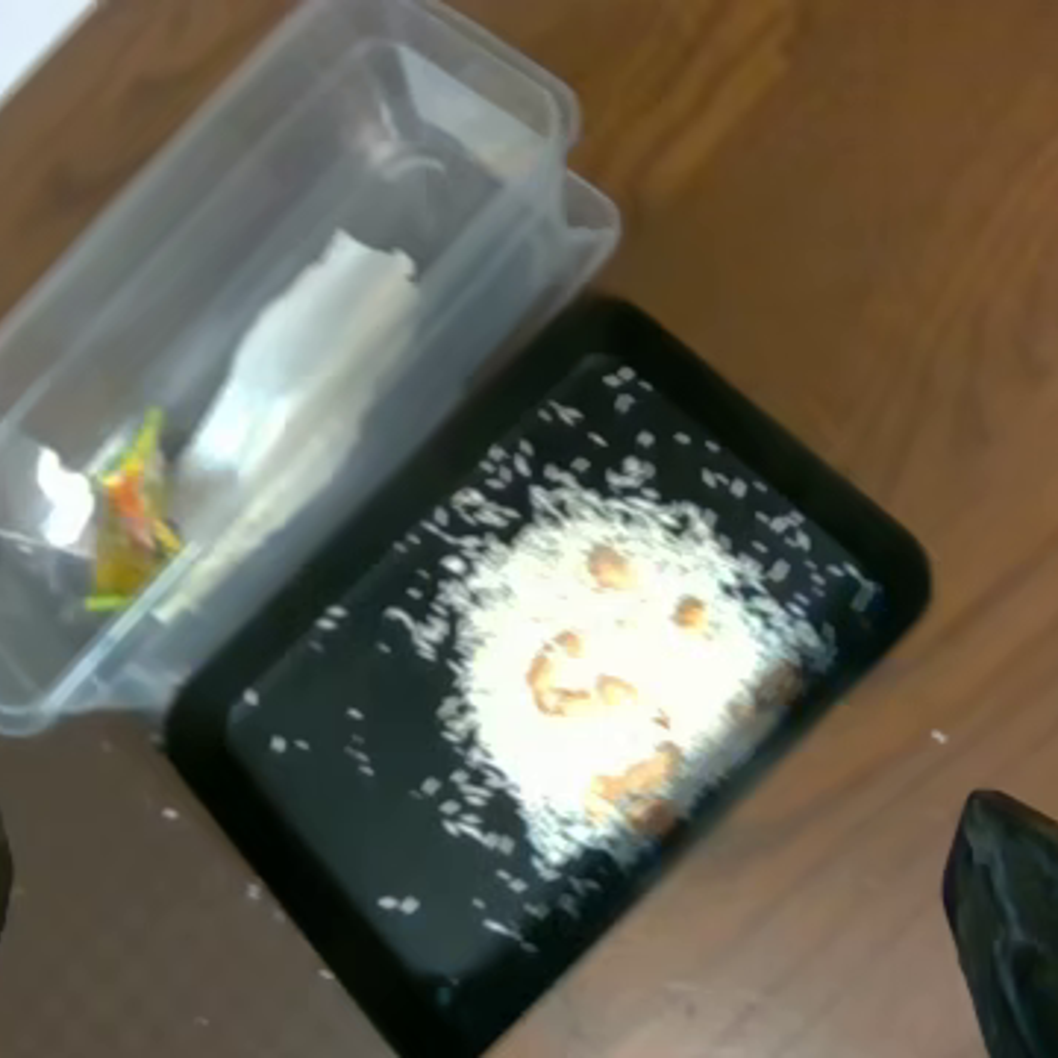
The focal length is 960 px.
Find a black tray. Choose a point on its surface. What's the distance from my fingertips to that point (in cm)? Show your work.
Where the fingertips would meet: pixel (462, 874), depth: about 9.5 cm
Black tray: pixel (307, 745), depth: about 42.0 cm
Ahead = object depth - fingertip depth = 42.0 - 9.5 = 32.5 cm
Right of the fingertips: about -6.9 cm
Down from the fingertips: about 6.2 cm
Straight-line distance = sqrt(ahead^2 + right^2 + down^2) = sqrt(32.5^2 + (-6.9)^2 + 6.2^2) = 33.8 cm
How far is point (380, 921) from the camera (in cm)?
39.6
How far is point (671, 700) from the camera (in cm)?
38.9
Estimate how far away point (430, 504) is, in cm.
43.3
